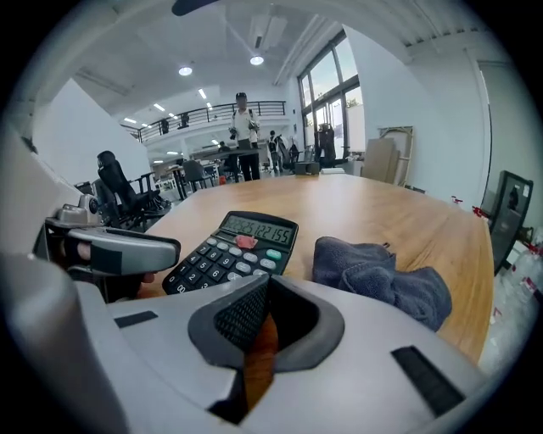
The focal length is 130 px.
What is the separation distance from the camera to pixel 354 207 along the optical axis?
0.946 ft

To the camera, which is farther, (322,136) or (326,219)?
(322,136)

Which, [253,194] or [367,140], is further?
[367,140]

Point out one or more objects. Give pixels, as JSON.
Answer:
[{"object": "calculator", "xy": [234, 250]}, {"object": "person", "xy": [241, 127]}]

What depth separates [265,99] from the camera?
4.721 metres

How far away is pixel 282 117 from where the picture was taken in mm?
5054

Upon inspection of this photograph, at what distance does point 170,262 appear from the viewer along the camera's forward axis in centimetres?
10.4

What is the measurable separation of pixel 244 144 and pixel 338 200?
4.747ft

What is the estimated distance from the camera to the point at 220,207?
0.392 m

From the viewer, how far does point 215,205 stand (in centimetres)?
41.3

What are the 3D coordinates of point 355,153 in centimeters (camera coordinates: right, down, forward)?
(216.3, -156.9, 280.0)

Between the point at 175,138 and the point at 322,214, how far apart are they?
23.398ft

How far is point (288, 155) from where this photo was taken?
3013 millimetres

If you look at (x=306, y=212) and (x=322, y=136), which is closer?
(x=306, y=212)

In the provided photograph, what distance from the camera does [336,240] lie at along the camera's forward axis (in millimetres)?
135

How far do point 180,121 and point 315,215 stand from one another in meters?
7.292

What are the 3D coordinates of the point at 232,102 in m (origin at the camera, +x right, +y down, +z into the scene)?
(-1.754, -4.941, 4.484)

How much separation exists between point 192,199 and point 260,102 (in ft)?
21.253
